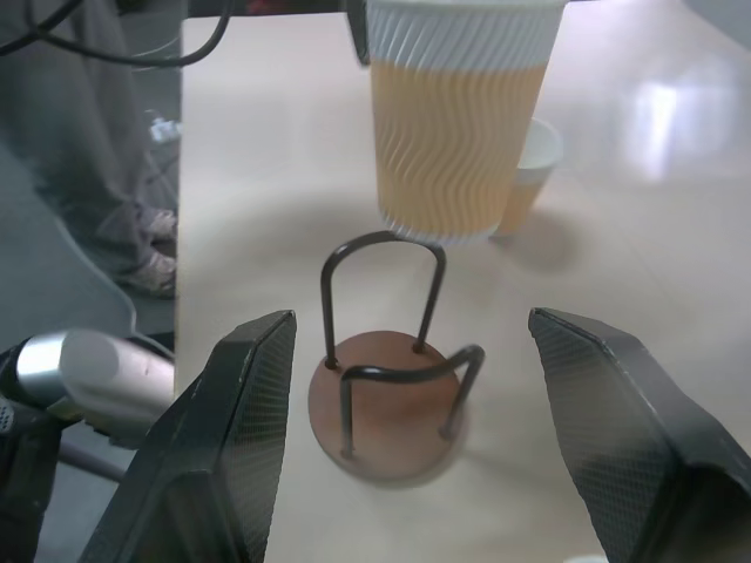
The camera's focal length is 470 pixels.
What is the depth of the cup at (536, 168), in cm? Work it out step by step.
True span ≈ 8.9 cm
Edge pixels: (518, 229), (550, 126)
Span in the image = sqrt((550 - 518)^2 + (229 - 126)^2) = 108 px
Distance = focal length * true span / span in the image = 470 * 8.9 / 108 = 38.7 cm
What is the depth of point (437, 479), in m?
0.279
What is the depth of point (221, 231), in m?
0.395
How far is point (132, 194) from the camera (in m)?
1.081
